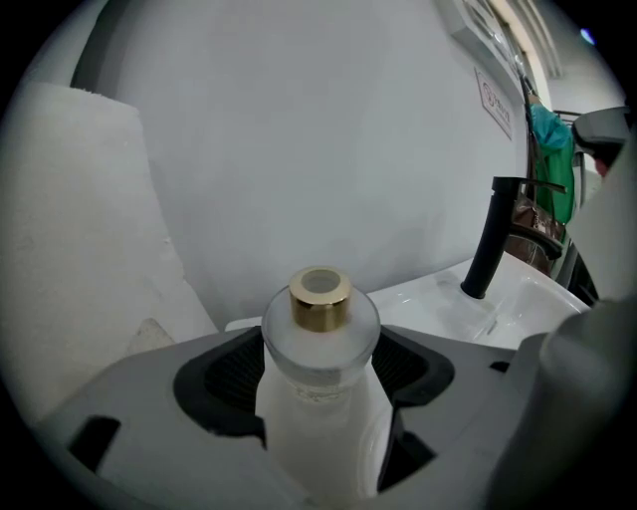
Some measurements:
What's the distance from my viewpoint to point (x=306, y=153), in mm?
135 millimetres
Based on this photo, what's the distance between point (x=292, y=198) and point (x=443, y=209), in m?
0.250 metres
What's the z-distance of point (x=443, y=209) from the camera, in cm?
20.9 centimetres
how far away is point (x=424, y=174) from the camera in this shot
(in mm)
176 millimetres
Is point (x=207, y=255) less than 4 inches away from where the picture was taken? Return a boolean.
false
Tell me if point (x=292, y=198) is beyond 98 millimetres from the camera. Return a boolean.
true
